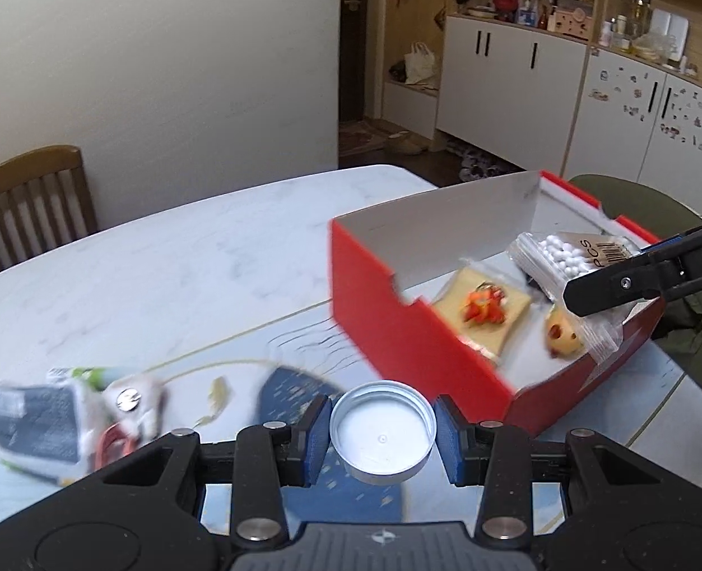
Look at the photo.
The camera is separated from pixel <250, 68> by 113.7 cm.
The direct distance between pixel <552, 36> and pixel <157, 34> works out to 178.0 cm.
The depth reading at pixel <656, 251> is 14.1 cm.
